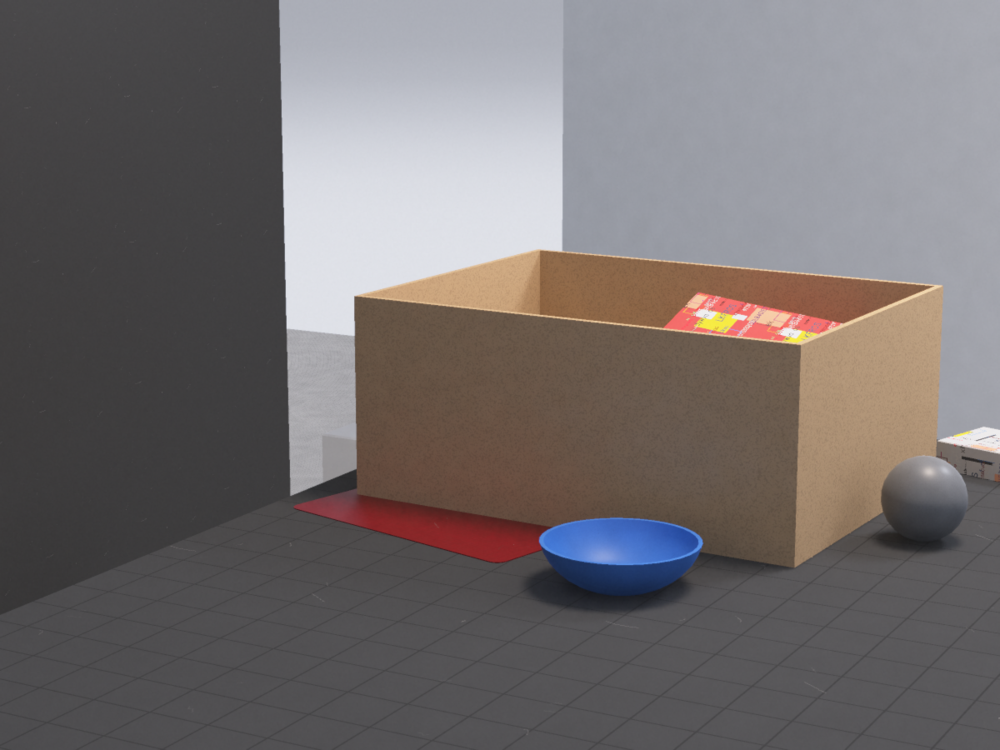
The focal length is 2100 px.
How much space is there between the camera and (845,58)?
5.758 m

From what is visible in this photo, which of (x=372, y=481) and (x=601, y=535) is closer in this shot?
(x=601, y=535)

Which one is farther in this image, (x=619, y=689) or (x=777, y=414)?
(x=777, y=414)

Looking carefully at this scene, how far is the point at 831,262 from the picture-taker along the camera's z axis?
5.905m

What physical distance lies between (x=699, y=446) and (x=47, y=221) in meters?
0.706

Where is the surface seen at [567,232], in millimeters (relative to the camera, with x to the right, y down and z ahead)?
(230, -481, 7094)

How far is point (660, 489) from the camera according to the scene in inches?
63.63

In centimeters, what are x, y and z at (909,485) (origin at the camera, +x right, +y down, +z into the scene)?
(31.4, 8.5, 160.8)

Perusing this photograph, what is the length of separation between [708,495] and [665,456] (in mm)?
45

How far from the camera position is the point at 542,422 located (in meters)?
1.662

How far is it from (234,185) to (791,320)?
703 mm

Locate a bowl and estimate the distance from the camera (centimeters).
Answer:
[621, 548], 157.2 centimeters

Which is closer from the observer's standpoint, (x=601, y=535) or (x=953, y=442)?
(x=601, y=535)

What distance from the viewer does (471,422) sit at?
1698mm

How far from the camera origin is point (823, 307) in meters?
1.837

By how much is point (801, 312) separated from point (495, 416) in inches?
12.92

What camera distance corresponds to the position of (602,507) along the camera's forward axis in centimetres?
164.7

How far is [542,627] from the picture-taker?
1.437 meters
